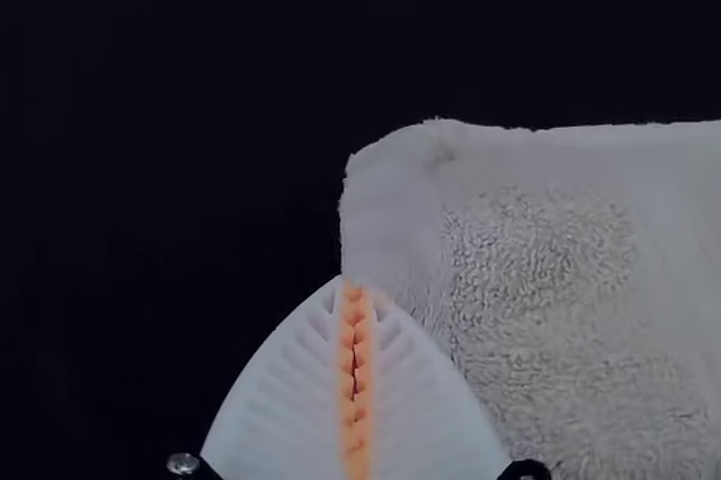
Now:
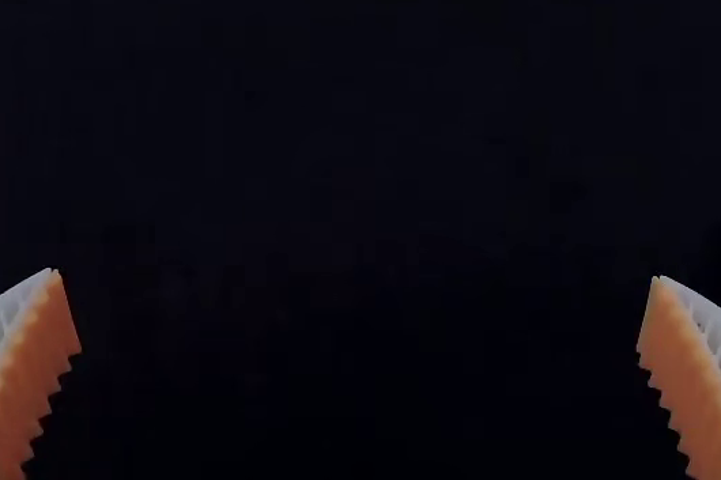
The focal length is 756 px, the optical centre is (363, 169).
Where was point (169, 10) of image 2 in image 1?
out of view
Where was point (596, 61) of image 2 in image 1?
out of view
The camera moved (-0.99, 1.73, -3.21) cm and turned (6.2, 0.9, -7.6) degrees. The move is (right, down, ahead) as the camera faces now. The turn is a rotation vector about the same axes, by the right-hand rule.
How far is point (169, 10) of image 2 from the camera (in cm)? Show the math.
Match in image 1: out of view, so can't triangulate
Depth ≈ 27.7 cm
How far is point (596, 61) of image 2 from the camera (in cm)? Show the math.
Match in image 1: out of view, so can't triangulate
Depth ≈ 27.5 cm
